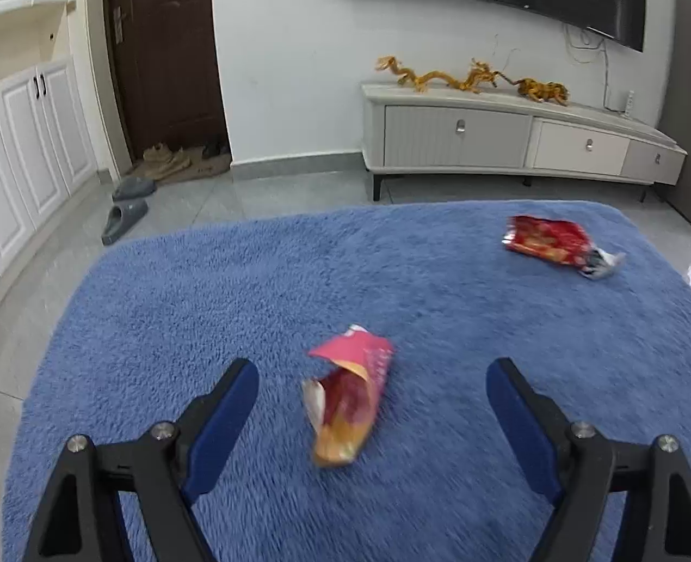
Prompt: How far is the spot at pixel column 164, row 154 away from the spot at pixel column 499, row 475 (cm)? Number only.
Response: 217.1

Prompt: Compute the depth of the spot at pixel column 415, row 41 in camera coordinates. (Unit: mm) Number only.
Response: 1053

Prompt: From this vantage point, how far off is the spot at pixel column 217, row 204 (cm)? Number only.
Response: 131.9

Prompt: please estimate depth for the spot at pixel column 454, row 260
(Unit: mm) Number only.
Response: 238

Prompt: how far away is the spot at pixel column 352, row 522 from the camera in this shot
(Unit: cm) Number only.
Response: 11.9

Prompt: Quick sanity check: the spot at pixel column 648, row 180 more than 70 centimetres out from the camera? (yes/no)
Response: yes

